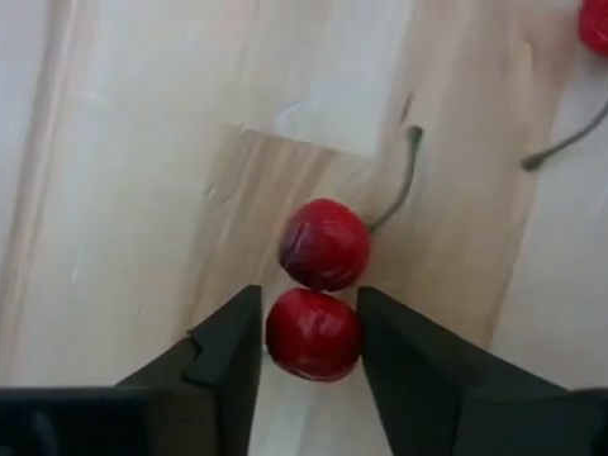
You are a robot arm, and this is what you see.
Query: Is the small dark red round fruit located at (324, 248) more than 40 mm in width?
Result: No
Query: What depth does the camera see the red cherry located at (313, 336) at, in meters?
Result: 0.094 m
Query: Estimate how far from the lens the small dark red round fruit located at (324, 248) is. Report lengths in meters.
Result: 0.096 m
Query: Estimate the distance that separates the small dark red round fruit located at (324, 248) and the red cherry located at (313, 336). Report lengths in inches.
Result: 0.8 in
